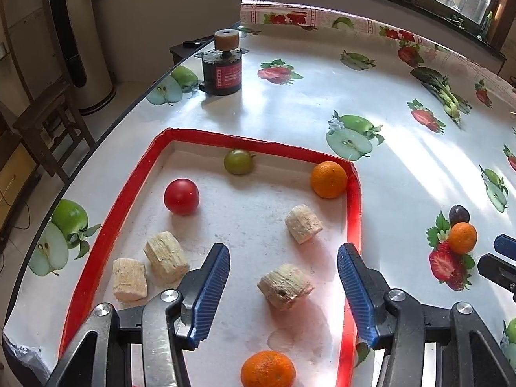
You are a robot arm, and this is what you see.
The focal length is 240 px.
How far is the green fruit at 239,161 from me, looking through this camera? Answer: 23.0 cm
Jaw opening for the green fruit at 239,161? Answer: 2.9 cm
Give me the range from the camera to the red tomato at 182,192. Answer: 19.3 cm
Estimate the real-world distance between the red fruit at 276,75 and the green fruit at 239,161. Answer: 21.5 cm
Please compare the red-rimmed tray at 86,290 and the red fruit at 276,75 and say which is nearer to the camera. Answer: the red-rimmed tray
